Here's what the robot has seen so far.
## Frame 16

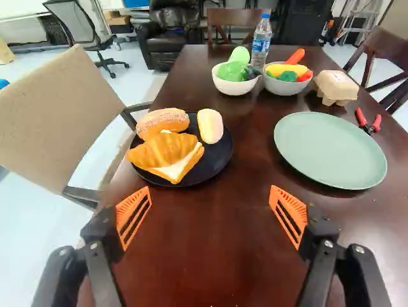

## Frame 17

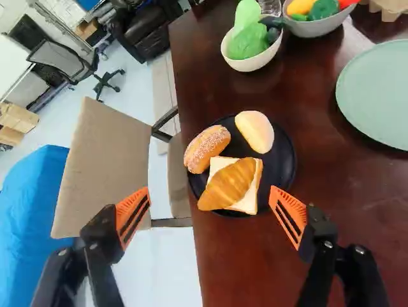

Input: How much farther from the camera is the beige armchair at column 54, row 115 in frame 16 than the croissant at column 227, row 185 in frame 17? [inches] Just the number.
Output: 8.0
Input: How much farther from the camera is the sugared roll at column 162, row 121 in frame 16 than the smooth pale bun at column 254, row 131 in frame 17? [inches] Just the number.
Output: 2.2
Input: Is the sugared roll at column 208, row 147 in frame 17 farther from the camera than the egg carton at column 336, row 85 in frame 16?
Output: No
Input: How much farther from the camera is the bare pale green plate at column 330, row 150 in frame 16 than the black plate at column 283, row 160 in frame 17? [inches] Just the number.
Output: 2.1
